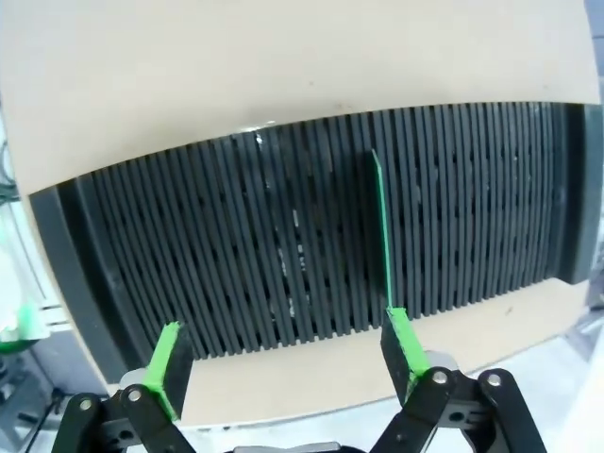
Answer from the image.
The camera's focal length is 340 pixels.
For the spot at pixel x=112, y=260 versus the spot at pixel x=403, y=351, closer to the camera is the spot at pixel x=403, y=351.
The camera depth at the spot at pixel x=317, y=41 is 22.4 centimetres.
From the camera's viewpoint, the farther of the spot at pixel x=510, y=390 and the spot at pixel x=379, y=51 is the spot at pixel x=379, y=51.
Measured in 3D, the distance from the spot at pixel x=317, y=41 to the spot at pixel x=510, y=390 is 24.1 centimetres.
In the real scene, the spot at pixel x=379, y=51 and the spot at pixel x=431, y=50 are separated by 4.4 centimetres, point to point.
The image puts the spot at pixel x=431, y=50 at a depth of 23.1 centimetres.
